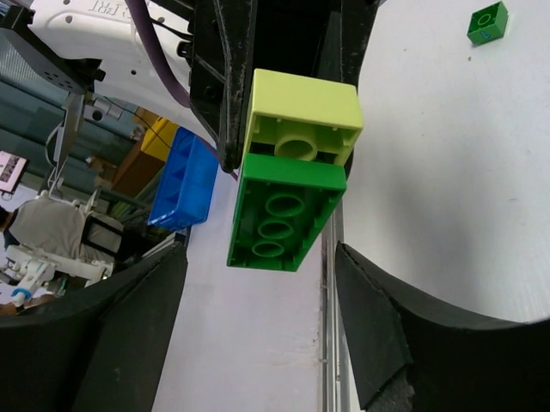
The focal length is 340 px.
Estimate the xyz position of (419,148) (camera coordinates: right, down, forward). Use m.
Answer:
(0.181, -0.078, 0.419)

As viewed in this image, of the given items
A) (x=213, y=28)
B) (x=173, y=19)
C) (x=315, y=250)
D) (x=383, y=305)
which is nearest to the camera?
(x=383, y=305)

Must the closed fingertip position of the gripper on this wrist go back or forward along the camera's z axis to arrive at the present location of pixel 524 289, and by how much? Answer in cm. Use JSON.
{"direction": "forward", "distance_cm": 12.9}

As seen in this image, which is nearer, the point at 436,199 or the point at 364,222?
the point at 436,199

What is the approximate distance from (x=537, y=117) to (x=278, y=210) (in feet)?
1.11

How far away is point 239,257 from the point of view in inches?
5.61

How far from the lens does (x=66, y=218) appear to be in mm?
2035

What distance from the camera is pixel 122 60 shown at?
0.35 metres

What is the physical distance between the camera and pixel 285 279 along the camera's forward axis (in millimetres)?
526

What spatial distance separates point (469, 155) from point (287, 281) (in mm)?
301

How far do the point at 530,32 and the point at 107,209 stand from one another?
4.37 m

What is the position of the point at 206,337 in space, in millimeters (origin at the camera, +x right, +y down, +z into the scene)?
(-134, 247, 652)

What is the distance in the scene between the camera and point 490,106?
1.192 ft

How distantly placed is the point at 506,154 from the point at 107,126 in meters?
4.77

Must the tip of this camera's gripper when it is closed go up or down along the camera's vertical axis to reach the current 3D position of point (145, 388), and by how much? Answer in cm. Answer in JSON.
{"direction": "down", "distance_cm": 3.9}

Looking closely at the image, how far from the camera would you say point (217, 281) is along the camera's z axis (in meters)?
0.70

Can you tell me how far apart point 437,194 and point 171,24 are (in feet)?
1.06

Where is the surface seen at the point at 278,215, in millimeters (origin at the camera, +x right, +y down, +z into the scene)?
(1, 2, 114)

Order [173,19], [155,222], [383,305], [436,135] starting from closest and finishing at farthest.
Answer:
[383,305]
[173,19]
[436,135]
[155,222]

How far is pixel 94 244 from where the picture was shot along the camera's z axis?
80.98 inches

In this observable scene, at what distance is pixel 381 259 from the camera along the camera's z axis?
0.40 m

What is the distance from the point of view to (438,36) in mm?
462

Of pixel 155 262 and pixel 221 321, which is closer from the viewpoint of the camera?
pixel 155 262

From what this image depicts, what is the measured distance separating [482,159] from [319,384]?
0.32m

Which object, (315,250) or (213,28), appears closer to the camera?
(213,28)

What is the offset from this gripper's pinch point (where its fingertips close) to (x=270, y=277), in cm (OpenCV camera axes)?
(-0.2, 9.4, 41.1)

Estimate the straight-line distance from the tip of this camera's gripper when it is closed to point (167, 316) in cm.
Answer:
4.8
